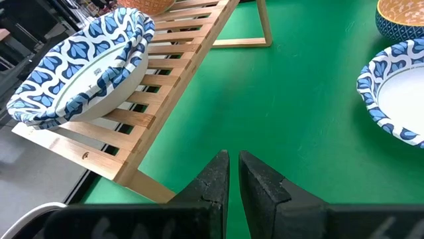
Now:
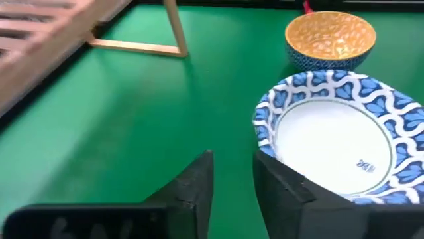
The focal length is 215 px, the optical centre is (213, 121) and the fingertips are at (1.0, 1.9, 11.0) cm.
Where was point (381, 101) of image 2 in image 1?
out of view
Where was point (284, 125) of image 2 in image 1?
[385, 92]
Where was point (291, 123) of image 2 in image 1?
[391, 90]
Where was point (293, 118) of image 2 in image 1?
[393, 86]
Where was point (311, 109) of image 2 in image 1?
[411, 76]
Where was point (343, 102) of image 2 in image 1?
out of view
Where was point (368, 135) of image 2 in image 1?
out of view
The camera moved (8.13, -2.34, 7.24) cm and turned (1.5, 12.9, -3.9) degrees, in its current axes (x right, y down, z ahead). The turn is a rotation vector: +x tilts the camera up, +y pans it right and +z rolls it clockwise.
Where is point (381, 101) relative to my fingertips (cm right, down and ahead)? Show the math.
Match in image 1: out of view, so can't triangulate
Depth by eye ~ 25.6 cm
Right of the camera ~ 20.3 cm
Down from the camera ~ -2.5 cm
From the fingertips = (right, down, depth) - fingertips = (20.3, -2.5, 25.6) - (1.0, 1.9, 11.0) = (19.3, -4.4, 14.6) cm
Between the fingers? no
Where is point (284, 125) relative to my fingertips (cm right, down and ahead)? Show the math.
Match in image 1: (385, 92)
Lens distortion: small
Without the rotation = (385, 92) rotated by (-1.5, -12.9, 3.9) degrees = (318, 110)
Disparity in x = 318 - 284 = 34 px
Pixels from centre = 318 - 213 = 105 px
Depth = (focal length * move right - pixels from centre * move ahead) / disparity = (215 * 8.13 - 105 * 7.24) / 34 = (1747.95 - 760.2) / 34 = 987.75 / 34 = 29.1 cm
Right of the camera = (x - centre x) * depth / focal length = (284 - 213) * 29.1 / 215 = 9.6 cm
Down from the camera = (y - centre y) * depth / focal length = (125 - 121) * 29.1 / 215 = 0.5 cm
From the fingertips = (right, down, depth) - fingertips = (9.6, 0.5, 29.1) - (1.0, 1.9, 11.0) = (8.6, -1.4, 18.1) cm
Between the fingers? no
